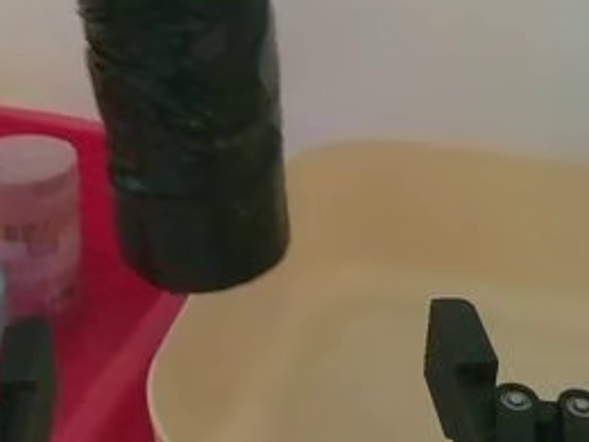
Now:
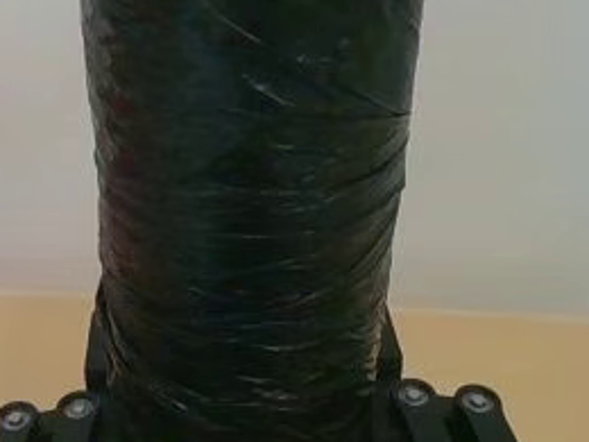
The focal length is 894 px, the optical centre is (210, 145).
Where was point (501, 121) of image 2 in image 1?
out of view
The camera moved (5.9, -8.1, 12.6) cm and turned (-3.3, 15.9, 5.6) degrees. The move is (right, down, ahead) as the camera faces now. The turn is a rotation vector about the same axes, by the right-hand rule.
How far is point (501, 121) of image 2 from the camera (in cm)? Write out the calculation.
In image 1: out of view, so can't triangulate
Depth ≈ 35.0 cm
